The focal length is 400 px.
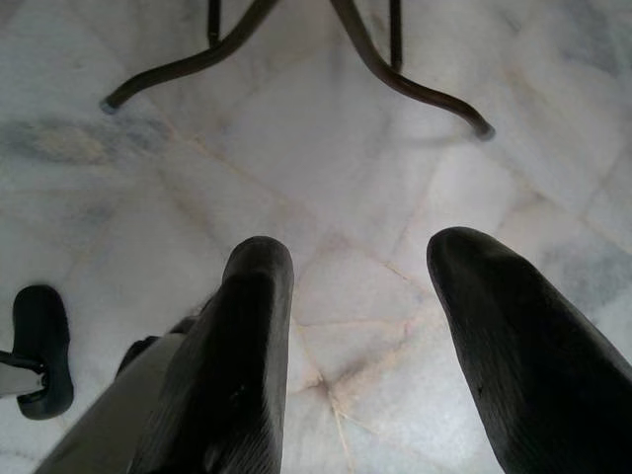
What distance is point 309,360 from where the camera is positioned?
632mm

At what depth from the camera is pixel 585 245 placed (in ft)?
2.241

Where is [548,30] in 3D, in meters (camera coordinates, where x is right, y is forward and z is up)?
(0.427, 0.726, 0.374)

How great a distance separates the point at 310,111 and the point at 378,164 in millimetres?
143

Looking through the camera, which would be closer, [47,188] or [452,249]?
[452,249]

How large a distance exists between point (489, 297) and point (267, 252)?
0.047 meters

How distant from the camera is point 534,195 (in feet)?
2.235

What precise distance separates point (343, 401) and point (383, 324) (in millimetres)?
138

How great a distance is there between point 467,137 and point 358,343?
391mm

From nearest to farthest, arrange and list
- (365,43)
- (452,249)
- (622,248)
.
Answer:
1. (452,249)
2. (365,43)
3. (622,248)

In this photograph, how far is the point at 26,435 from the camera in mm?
591

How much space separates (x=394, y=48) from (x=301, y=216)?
0.921ft

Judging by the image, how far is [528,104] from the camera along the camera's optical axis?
2.282 ft

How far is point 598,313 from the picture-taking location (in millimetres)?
678

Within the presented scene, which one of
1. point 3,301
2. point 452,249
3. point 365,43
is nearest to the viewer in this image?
point 452,249

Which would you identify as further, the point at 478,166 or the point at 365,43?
the point at 478,166

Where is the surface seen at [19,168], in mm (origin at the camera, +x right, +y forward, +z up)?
(-464, 619, 102)

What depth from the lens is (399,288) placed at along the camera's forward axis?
0.648 m

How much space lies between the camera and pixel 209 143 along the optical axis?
641mm

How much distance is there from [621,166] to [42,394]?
101.1 cm

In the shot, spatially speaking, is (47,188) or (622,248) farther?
(622,248)

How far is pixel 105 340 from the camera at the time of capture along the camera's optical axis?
0.608m

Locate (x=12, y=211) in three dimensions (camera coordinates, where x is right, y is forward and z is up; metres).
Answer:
(-0.470, 0.613, 0.034)
